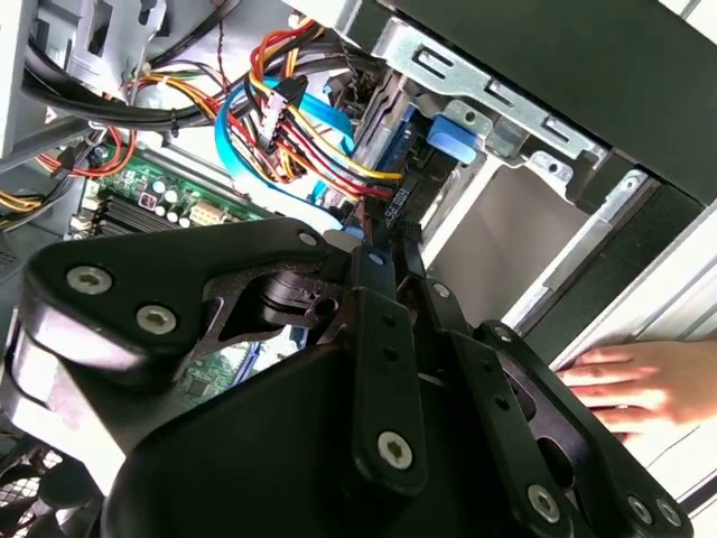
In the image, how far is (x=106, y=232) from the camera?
32.3 cm

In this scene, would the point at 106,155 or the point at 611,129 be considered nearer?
the point at 611,129

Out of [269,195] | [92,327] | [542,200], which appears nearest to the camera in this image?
[92,327]

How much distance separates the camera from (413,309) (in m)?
0.125

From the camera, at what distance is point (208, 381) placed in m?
0.404

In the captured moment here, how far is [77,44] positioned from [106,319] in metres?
0.228

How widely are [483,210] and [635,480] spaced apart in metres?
0.226

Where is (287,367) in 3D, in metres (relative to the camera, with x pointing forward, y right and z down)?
(0.079, -0.012, 0.018)

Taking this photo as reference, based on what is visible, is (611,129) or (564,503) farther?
(611,129)

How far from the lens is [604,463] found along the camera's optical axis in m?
0.087

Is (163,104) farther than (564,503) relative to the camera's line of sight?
Yes

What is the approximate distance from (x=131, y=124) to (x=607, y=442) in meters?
0.252

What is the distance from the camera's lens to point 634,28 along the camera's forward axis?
0.404ft

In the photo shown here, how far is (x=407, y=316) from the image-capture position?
0.097 metres

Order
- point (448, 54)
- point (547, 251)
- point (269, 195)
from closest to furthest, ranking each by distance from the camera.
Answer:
point (448, 54) < point (269, 195) < point (547, 251)

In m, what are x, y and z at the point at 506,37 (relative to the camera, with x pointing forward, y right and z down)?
(0.125, 0.043, -0.065)

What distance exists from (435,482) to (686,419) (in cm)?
39.3

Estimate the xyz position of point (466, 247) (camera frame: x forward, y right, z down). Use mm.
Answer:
(296, 73, -13)

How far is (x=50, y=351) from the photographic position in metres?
0.067

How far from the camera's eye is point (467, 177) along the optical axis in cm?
16.7

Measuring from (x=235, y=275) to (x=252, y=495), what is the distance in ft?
0.148

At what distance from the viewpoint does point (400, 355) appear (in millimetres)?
84

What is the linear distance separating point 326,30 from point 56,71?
121 millimetres
